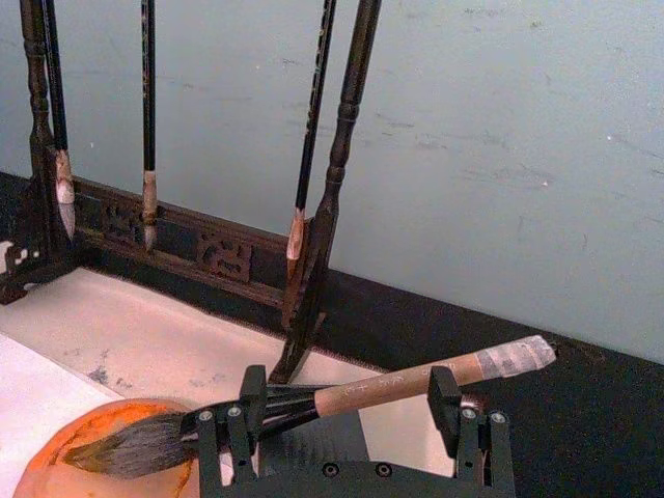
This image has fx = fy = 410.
Along the viewing direction, how far away is pixel 431,350, in millimeters?
381
Depth order question: does pixel 145,66 come after pixel 647,166 going away from the camera? True or false?
false
How far back from the lens is pixel 636,143, in millimeters?
361
Next: pixel 514,264 or pixel 139,206, which is closer to the camera?
pixel 139,206
Estimate the camera's range to pixel 617,213. Give it in millimeters.
386
Let me check the distance from pixel 139,206 to pixel 431,350. Give it in millimeters.
282
